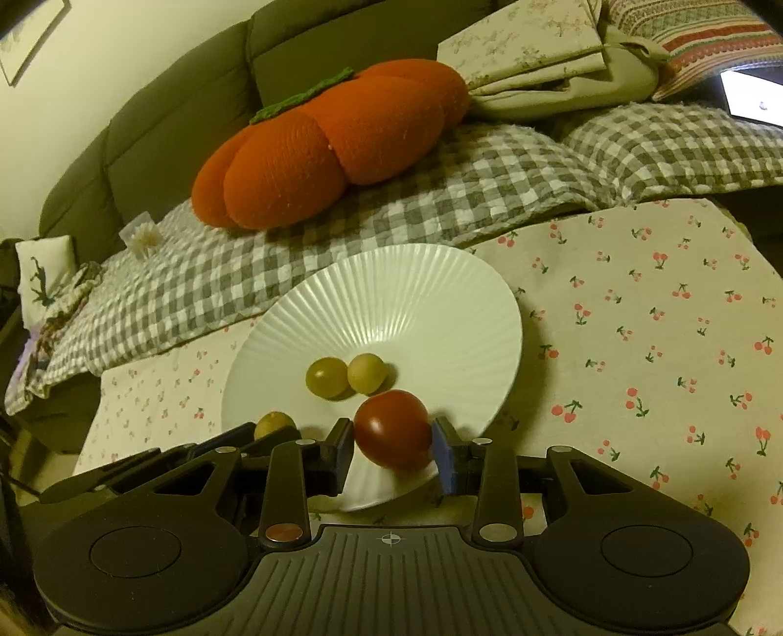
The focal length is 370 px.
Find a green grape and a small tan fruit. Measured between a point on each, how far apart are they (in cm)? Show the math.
Green grape: at (326, 377), depth: about 24.5 cm
Small tan fruit: at (367, 373), depth: about 23.8 cm
Offset in the image plane: about 2.9 cm
Depth offset = 24.5 - 23.8 = 0.7 cm
Distance = sqrt(offset in the image plane^2 + depth offset^2) = sqrt(2.9^2 + 0.7^2) = 3.0 cm
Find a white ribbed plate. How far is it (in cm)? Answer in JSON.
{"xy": [441, 289], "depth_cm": 25.8}
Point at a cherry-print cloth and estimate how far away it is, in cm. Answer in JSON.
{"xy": [661, 318], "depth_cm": 19.8}
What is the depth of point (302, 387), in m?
0.264
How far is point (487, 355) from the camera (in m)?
0.202
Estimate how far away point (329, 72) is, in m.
0.635
